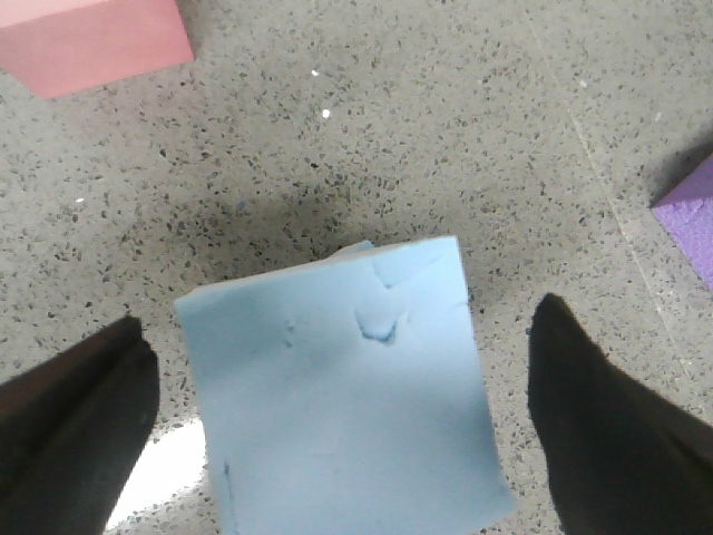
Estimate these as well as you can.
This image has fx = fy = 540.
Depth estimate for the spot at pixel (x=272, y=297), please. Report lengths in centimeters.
10.8 centimeters
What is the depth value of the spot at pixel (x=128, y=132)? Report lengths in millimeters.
221 millimeters
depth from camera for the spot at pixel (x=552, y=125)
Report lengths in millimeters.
253 millimeters
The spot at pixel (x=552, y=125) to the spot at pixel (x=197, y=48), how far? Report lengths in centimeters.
16.0 centimeters
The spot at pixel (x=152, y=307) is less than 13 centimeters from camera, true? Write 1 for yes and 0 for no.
0
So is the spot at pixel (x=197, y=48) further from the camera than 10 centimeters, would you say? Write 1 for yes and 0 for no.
1
